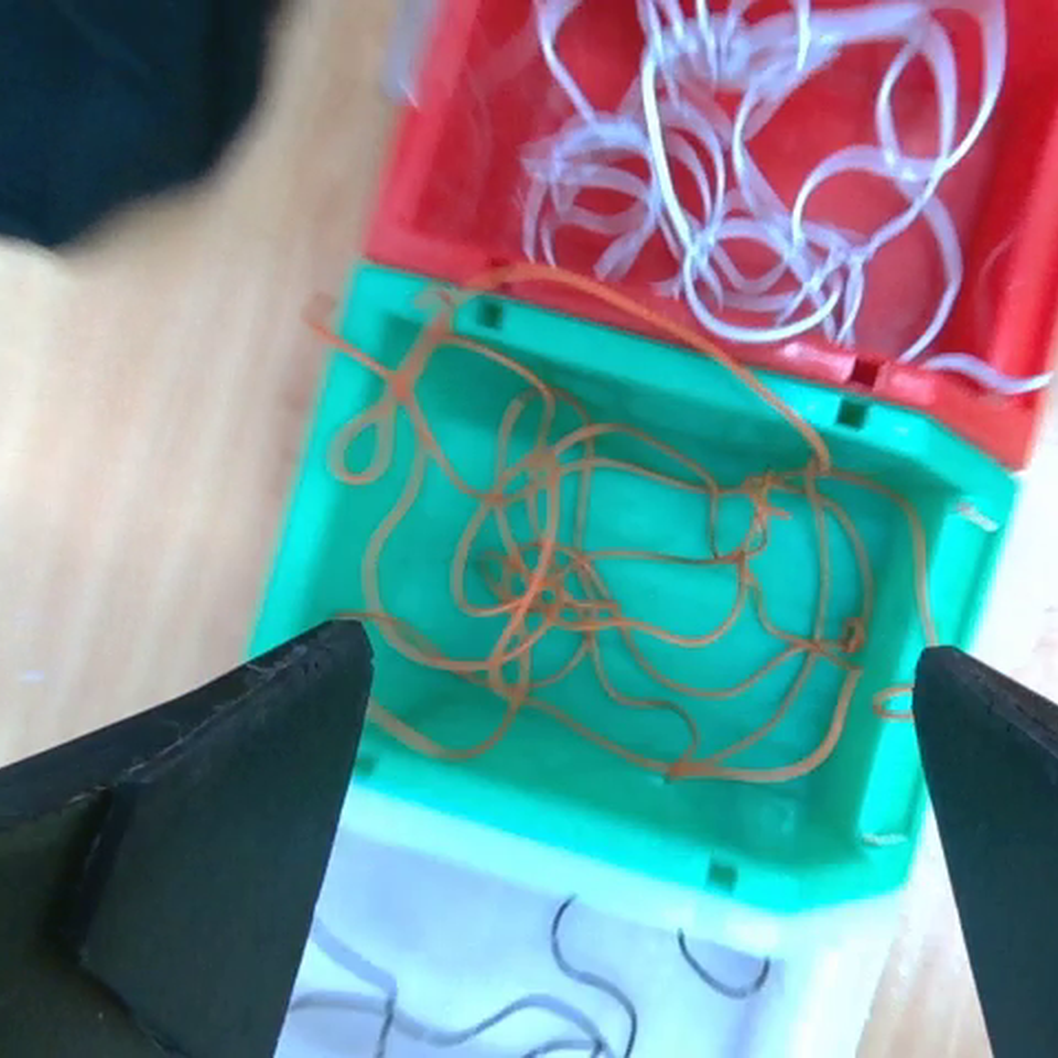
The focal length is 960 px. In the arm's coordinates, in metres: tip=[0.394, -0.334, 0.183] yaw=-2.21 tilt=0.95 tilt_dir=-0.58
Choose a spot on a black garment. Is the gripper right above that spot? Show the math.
Black garment: at (84, 98)
Where the gripper would land: (684, 633)
Gap right in the image ≈ -0.166 m
Gap up in the image ≈ 0.147 m
Image right, in the arm's axes = (cos(yaw), sin(yaw)) = (cos(-2.21), sin(-2.21)) = (-0.597, -0.803)
Image up, in the arm's axes = (-sin(yaw), cos(yaw)) = (0.803, -0.597)
Move = gap right × image right + gap up × image up = -0.166 × (-0.597, -0.803) + 0.147 × (0.803, -0.597) = (0.217, 0.046) m
Target = tip + move = (0.394, -0.334) + (0.217, 0.046) = (0.611, -0.288) m
Length of the move = √(0.217² + 0.046²) = 0.222 m
Lined up (within 0.02 m)? 0.222 ≥ 0.02, so no
